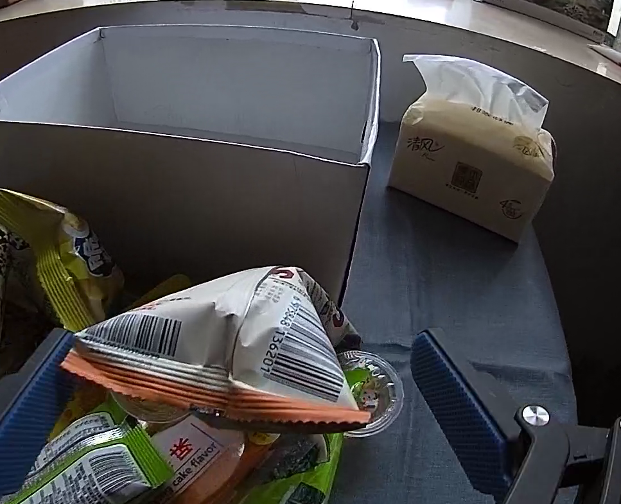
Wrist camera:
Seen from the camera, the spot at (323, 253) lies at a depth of 20.5 cm.
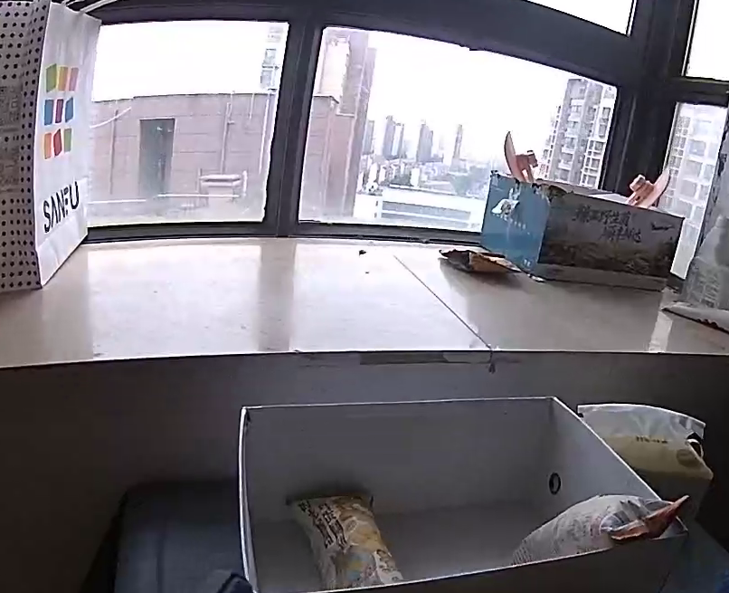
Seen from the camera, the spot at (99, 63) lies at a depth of 89.8 cm.
